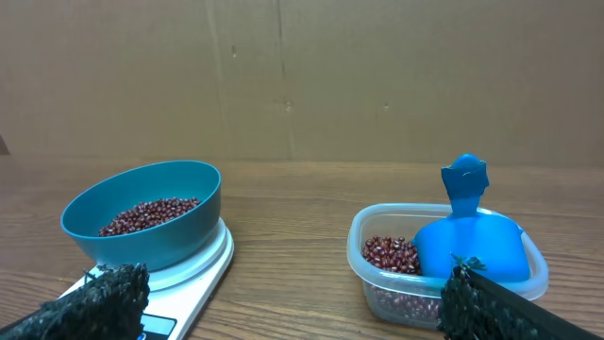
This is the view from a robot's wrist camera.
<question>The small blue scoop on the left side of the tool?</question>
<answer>No.</answer>
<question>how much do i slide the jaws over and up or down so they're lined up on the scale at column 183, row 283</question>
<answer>12.2cm left; 17.0cm down.</answer>
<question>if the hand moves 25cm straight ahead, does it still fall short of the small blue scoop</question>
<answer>No.</answer>
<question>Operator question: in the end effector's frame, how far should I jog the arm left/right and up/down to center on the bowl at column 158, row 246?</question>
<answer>13.6cm left; 11.7cm down.</answer>
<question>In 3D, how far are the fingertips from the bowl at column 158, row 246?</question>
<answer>24.1cm.</answer>
